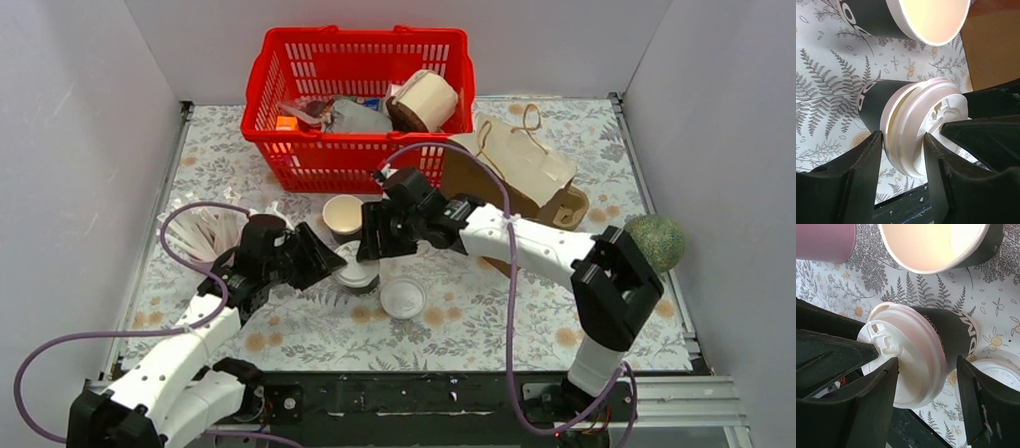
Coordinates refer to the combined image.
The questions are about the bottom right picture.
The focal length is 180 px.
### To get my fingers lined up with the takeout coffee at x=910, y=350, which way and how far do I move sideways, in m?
0.013 m to the left

